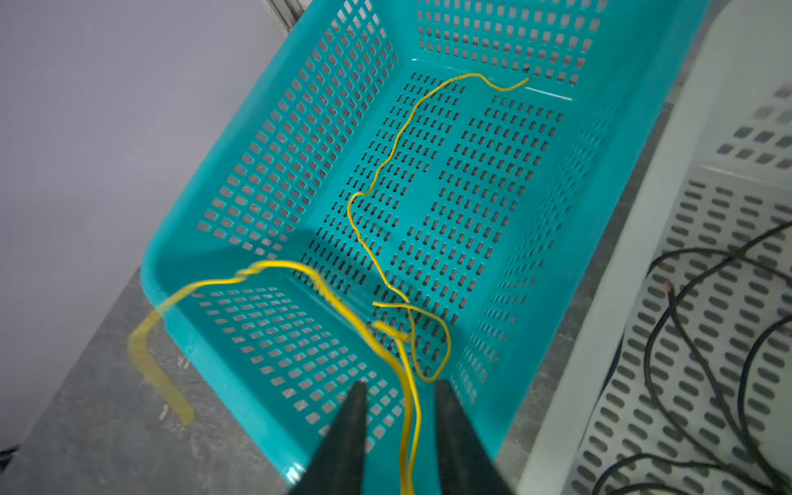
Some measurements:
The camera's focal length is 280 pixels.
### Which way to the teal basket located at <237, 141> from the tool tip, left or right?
Left.

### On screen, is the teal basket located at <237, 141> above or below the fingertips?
Above.

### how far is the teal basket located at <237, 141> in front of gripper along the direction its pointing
17.3 cm.

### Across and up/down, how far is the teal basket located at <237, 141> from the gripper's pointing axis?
Left 12.9 cm, then up 5.2 cm.

